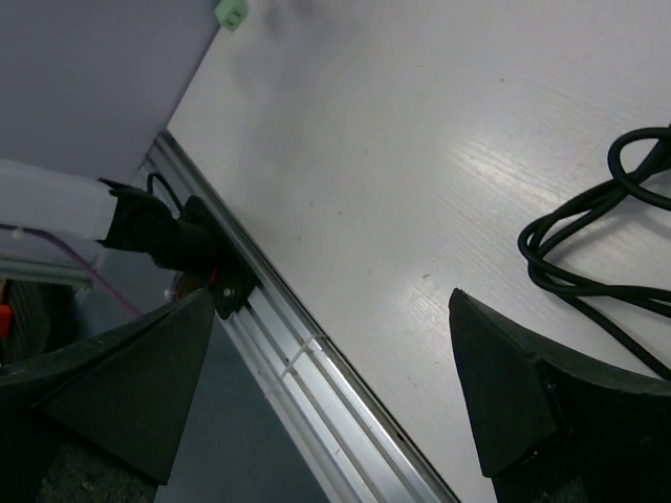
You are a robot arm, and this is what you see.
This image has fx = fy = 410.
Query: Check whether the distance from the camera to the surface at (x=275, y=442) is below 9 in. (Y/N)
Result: N.
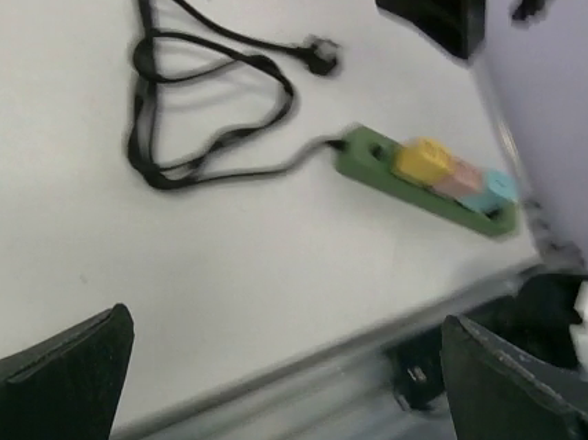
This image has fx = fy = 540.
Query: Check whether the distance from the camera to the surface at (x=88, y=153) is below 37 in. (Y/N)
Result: Y.
